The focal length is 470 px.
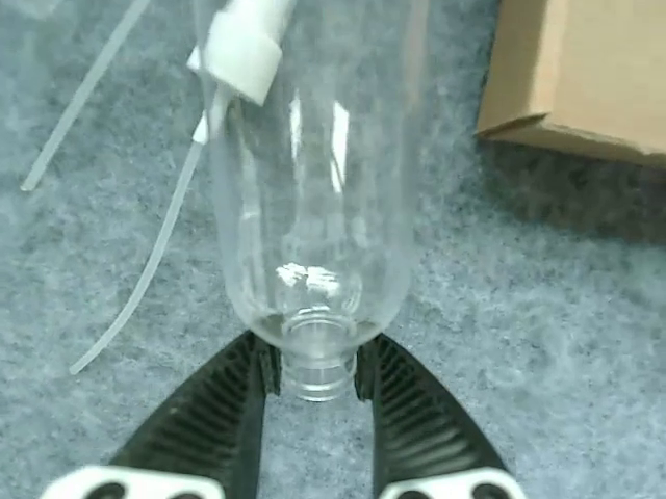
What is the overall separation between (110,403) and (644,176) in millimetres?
189

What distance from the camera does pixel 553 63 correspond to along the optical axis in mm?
102

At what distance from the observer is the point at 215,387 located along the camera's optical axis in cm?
9.9

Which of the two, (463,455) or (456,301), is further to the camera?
(456,301)

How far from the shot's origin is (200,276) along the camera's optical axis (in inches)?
5.99

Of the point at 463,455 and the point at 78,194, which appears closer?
the point at 463,455

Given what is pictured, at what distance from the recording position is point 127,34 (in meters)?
0.142

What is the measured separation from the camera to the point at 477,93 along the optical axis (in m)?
0.144

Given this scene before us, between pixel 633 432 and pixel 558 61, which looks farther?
pixel 633 432

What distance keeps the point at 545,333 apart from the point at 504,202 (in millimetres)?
46

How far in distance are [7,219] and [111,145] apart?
42 mm

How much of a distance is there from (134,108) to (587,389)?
0.564ft

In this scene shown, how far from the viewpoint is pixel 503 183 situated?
0.148 m

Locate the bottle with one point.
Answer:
(312, 209)

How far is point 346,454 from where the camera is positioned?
0.161 metres

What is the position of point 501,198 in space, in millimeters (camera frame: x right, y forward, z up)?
(49, 149, 17)

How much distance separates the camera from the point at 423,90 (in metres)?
0.144

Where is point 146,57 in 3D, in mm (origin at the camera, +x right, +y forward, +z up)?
(-60, 143, 58)
